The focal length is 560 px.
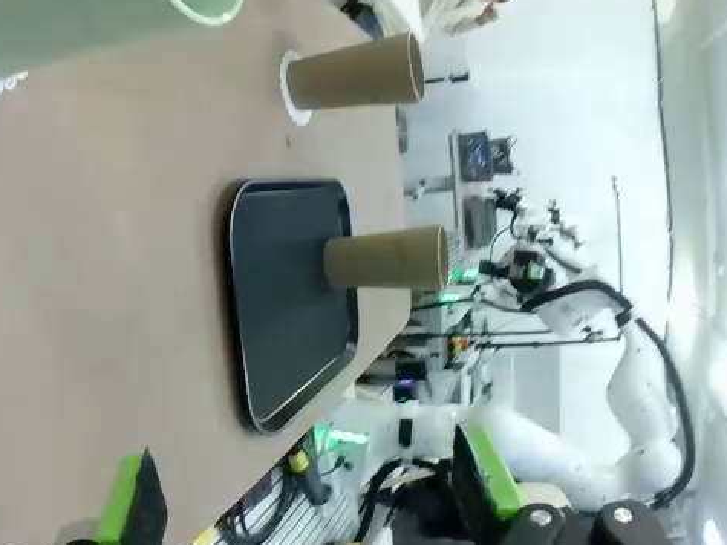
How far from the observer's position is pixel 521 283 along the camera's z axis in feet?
3.483

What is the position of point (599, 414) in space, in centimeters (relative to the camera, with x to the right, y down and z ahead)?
(154.9, 92.8, 334.5)

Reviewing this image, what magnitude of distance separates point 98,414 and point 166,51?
29.2cm

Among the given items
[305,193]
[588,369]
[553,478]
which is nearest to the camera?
[305,193]

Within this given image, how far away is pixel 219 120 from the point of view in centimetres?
49.9

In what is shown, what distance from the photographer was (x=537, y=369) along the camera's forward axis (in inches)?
114.07

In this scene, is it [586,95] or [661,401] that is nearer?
[661,401]

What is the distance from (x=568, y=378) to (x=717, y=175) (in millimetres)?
1874

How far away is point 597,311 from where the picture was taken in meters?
1.087

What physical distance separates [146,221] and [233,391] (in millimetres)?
197

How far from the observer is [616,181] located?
3.394 m

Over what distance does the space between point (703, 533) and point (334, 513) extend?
3426mm

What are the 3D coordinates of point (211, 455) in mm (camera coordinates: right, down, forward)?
(-134, 167, 471)

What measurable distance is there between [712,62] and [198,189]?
4.252 metres

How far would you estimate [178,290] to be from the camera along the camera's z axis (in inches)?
17.10

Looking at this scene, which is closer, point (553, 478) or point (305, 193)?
point (305, 193)

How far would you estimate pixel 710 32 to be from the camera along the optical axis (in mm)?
3326

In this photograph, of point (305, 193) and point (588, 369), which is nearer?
point (305, 193)

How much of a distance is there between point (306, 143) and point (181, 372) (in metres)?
0.375

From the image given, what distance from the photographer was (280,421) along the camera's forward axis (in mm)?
580

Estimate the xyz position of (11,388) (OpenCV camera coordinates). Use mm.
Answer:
(-200, 69, 269)

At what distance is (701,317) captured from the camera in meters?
3.669

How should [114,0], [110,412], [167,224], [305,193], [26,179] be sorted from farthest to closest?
1. [305,193]
2. [167,224]
3. [110,412]
4. [26,179]
5. [114,0]
